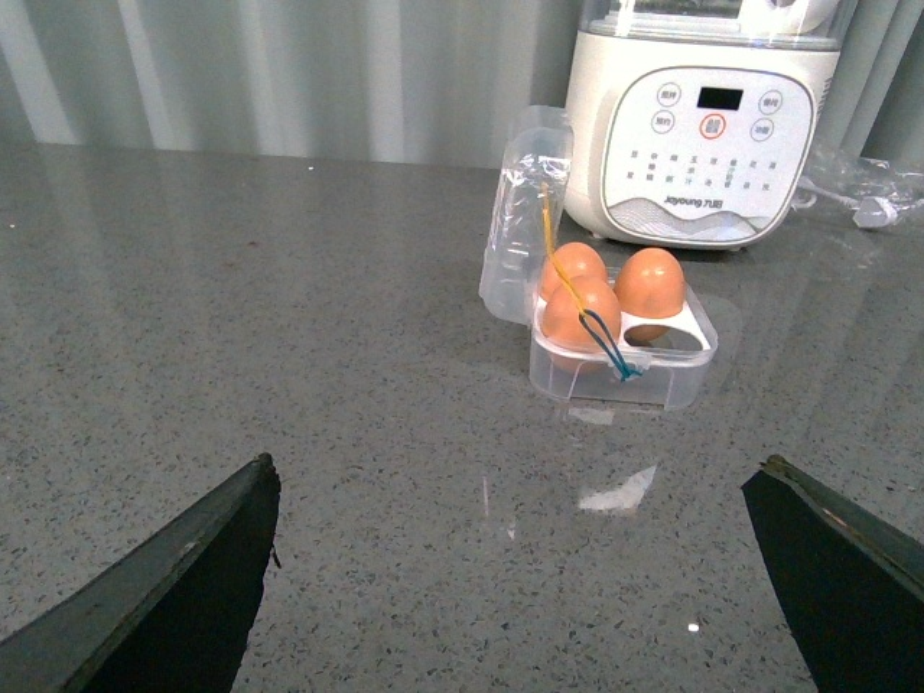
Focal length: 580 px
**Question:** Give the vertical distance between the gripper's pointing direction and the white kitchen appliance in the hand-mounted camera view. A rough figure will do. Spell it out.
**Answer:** up by two centimetres

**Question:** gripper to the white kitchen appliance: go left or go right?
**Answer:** right

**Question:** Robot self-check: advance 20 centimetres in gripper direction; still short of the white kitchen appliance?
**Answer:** yes

